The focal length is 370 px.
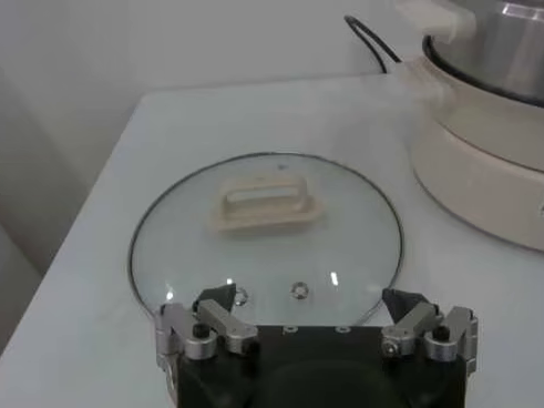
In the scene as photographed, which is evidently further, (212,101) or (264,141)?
(212,101)

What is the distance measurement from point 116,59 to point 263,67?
0.24m

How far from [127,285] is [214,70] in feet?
1.41

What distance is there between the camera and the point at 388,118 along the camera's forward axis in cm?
54.8

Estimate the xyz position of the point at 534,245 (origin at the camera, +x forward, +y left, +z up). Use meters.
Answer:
(0.325, -0.244, -0.038)

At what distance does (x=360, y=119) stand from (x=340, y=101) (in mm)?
65

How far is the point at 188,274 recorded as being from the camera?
0.34m

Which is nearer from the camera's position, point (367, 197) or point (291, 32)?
point (367, 197)

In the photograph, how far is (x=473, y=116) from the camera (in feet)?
1.01

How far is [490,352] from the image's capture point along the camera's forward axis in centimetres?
26.5

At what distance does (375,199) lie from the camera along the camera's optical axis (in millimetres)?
403

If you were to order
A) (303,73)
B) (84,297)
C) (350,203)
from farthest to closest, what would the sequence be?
1. (303,73)
2. (350,203)
3. (84,297)

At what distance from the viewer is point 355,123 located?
53.9 centimetres

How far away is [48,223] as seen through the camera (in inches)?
30.31

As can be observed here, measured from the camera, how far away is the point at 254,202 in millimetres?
357

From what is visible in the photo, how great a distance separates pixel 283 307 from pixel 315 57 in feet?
1.59

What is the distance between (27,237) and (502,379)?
2.825 ft

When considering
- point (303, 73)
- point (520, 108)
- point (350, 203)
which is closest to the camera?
point (520, 108)

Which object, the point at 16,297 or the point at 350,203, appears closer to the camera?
the point at 350,203

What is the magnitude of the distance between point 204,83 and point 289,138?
0.752 feet

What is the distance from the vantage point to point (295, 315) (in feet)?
0.96

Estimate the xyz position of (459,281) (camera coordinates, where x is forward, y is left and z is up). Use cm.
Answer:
(31.7, -16.8, -6.9)

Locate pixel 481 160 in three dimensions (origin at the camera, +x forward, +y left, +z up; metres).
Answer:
(0.319, -0.188, 0.039)
